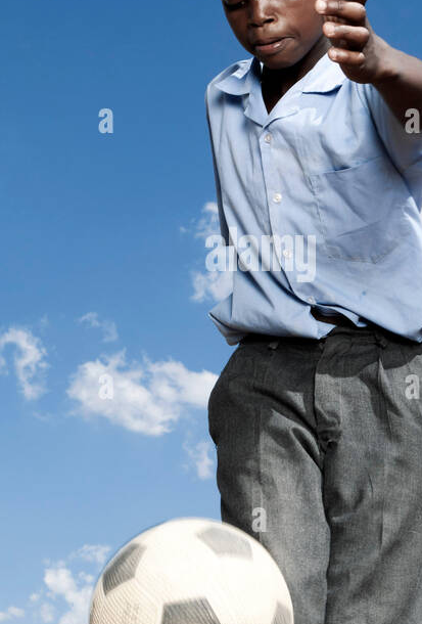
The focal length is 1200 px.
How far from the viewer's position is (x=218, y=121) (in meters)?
3.85

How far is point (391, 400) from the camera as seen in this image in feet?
11.2

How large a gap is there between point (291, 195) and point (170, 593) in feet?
4.10

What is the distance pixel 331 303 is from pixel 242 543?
773 millimetres

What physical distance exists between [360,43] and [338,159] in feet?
1.76

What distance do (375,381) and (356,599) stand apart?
61 centimetres

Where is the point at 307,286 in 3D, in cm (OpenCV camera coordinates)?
(28, -7, 350)

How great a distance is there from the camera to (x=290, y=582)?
10.5 feet

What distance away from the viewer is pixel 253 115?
373 centimetres

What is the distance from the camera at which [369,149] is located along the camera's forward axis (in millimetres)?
3566

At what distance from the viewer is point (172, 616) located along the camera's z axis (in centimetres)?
299

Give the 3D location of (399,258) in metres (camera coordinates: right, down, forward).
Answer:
(0.56, -0.16, 3.58)

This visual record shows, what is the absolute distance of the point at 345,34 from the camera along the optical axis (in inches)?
121

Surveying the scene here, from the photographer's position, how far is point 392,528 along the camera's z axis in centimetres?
337

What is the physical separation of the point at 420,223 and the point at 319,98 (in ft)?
1.62

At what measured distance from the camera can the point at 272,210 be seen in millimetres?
3589

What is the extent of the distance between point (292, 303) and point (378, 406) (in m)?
0.39

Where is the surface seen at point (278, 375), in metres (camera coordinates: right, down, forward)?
(0.19, 0.18, 3.44)
